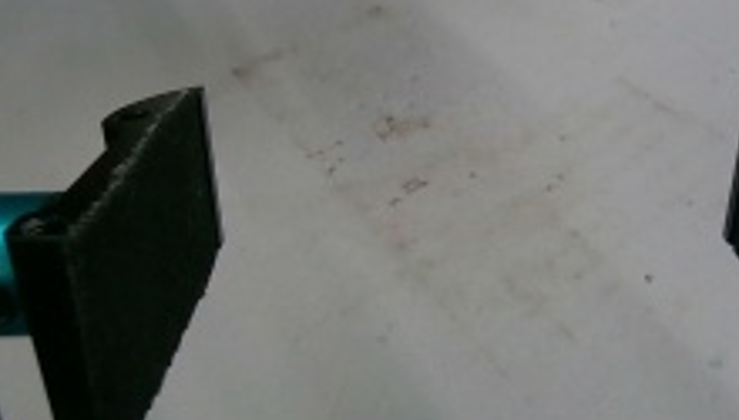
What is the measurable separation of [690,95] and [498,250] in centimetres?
10.7

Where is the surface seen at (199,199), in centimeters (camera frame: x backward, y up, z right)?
(-11.3, 0.2, -2.5)

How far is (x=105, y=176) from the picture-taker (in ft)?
0.284

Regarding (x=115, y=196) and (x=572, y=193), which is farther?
(x=572, y=193)

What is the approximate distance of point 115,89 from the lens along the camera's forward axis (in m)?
0.302

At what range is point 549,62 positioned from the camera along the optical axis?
291 millimetres

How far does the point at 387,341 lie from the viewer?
0.215 meters

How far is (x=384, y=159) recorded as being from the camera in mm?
263

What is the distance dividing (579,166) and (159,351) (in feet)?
0.627

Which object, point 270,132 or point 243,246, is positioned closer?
point 243,246

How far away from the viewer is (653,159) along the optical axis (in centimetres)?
25.1

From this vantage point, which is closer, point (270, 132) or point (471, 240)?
point (471, 240)

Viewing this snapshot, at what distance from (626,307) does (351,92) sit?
13.5cm

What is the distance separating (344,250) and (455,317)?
0.142 ft

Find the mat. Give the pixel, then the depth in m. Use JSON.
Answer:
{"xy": [445, 173], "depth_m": 0.256}

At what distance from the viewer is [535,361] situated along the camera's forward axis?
0.675 ft

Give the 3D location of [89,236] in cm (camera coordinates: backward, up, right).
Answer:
(-7.7, -0.3, -2.9)

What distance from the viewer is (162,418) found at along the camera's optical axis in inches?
8.12
